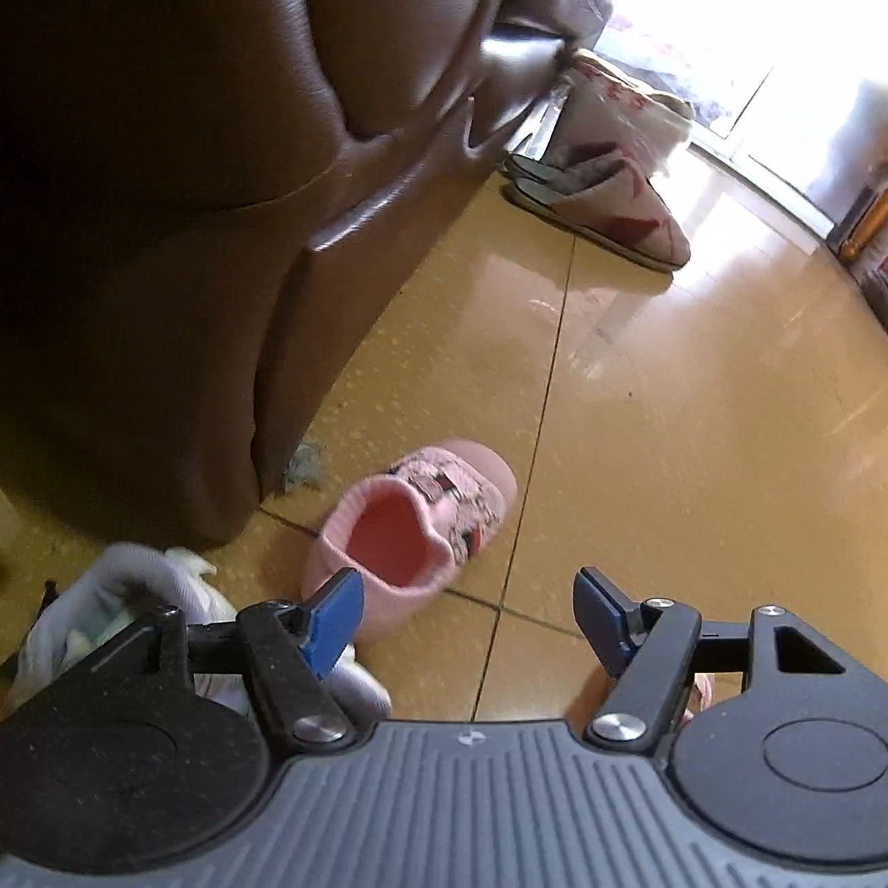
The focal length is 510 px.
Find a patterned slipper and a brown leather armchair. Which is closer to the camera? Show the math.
Patterned slipper: pixel (411, 525), depth: about 20.6 cm
Brown leather armchair: pixel (179, 205), depth: about 9.6 cm
Compare the depths: 9.6 < 20.6
Closer: brown leather armchair
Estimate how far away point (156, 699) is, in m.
0.06
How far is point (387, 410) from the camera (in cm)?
30.8
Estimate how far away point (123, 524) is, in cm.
20.6
